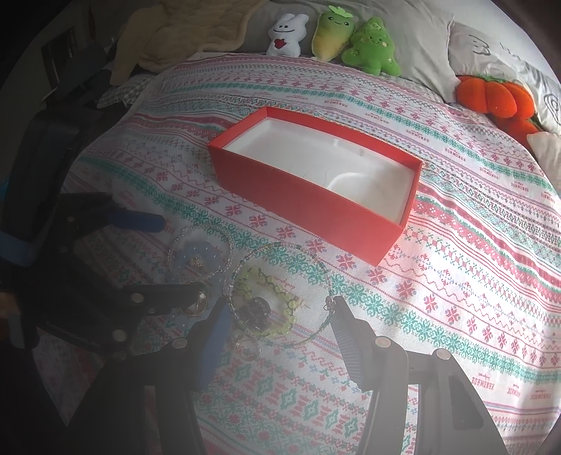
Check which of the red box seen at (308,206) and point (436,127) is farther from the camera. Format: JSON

{"answer": "point (436,127)"}

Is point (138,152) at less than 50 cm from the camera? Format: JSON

{"answer": true}

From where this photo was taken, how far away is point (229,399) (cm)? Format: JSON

{"answer_cm": 11.1}

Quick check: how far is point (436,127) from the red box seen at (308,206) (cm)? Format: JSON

{"answer_cm": 30.7}

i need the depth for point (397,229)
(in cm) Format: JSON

{"answer_cm": 12.2}

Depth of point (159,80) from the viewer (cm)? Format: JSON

{"answer_cm": 47.6}

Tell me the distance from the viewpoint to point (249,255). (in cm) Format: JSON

{"answer_cm": 17.2}

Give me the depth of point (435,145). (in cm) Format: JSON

{"answer_cm": 24.6}

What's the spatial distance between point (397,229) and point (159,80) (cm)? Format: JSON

{"answer_cm": 80.9}

